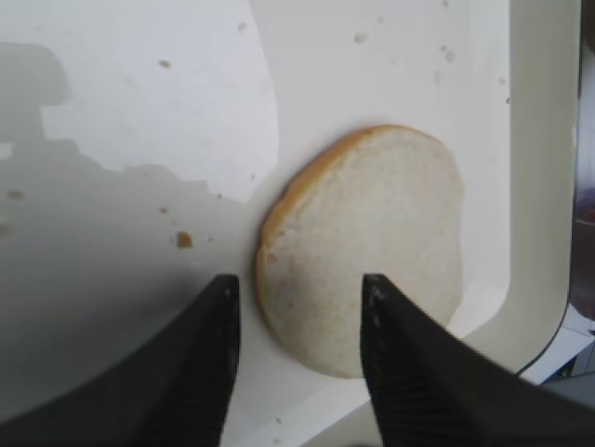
I'm wondering how far the spot at x=217, y=22 is from the spot at x=119, y=137.
(a) 9 cm
(b) 4 cm
b
Find the distance between the spot at x=217, y=22 and the camera.
(a) 12 cm
(b) 23 cm
a
What distance separates the spot at x=546, y=252 from the camera?
(a) 84 cm
(b) 21 cm
(c) 169 cm
(d) 42 cm
b
Camera distance of the spot at x=189, y=31?
(a) 22 cm
(b) 3 cm
(c) 6 cm
(d) 12 cm
d
What's the depth of the spot at x=506, y=399 in this frame?
(a) 6 cm
(b) 4 cm
a
